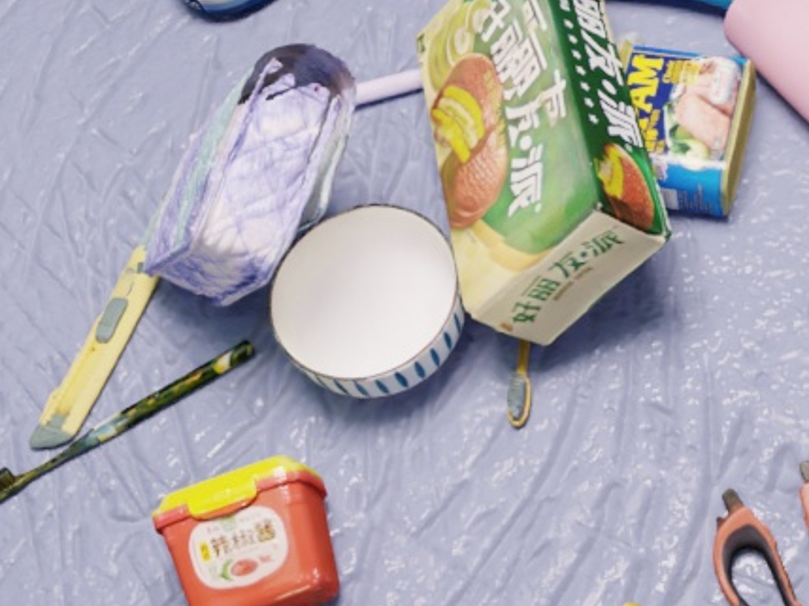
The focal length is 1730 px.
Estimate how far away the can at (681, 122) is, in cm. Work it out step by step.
Edge pixels: (689, 52), (689, 215)
Actual size ≈ 10.0 cm
Size in pixels = 215 - 52 = 163 px
Depth = focal length · actual size / size in pixels = 1730 · 10.0 / 163 = 106.1 cm
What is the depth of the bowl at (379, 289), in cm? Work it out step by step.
Edge pixels: (270, 317), (464, 317)
Actual size ≈ 11.7 cm
Size in pixels = 464 - 270 = 194 px
Depth = focal length · actual size / size in pixels = 1730 · 11.7 / 194 = 104.3 cm
